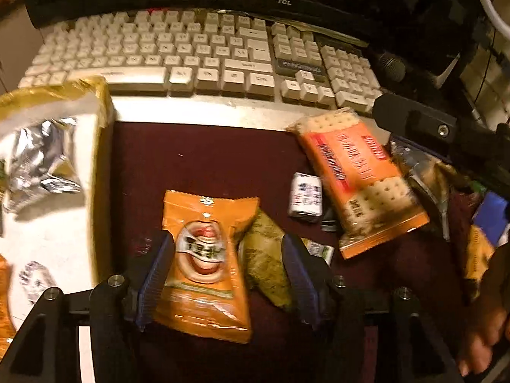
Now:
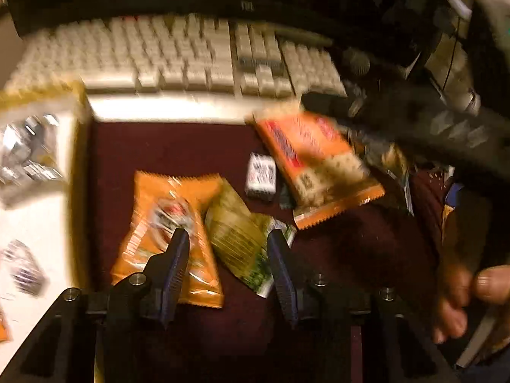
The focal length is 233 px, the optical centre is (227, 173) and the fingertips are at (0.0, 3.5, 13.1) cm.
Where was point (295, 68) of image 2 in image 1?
[336, 74]
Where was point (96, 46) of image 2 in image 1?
[121, 41]
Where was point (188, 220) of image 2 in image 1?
[220, 246]
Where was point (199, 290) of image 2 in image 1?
[226, 325]
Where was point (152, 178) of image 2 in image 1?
[182, 196]
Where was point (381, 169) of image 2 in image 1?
[424, 193]
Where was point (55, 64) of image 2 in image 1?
[75, 60]
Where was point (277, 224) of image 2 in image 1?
[317, 246]
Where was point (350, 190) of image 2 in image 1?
[398, 218]
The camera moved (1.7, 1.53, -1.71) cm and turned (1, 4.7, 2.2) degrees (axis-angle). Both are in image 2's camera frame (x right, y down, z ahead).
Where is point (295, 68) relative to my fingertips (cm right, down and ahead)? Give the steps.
Match in image 1: (336, 74)
Lens distortion: too large to triangulate
Depth ≈ 25.4 cm
Right of the camera ≈ 8.2 cm
Down from the camera ≈ -12.8 cm
From the fingertips = (right, down, depth) − fingertips = (8.2, -12.8, 25.4) − (0.0, 3.5, 13.1) = (8.2, -16.3, 12.3) cm
Would the fingertips close on that exact spot? no
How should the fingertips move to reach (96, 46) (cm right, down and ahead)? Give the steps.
Match in image 1: (121, 41)
Lens distortion: too large to triangulate
Depth ≈ 21.5 cm
Right of the camera ≈ -15.6 cm
Down from the camera ≈ -15.1 cm
From the fingertips = (right, down, depth) − fingertips = (-15.6, -15.1, 21.5) − (0.0, 3.5, 13.1) = (-15.6, -18.6, 8.4) cm
Would the fingertips close on that exact spot? no
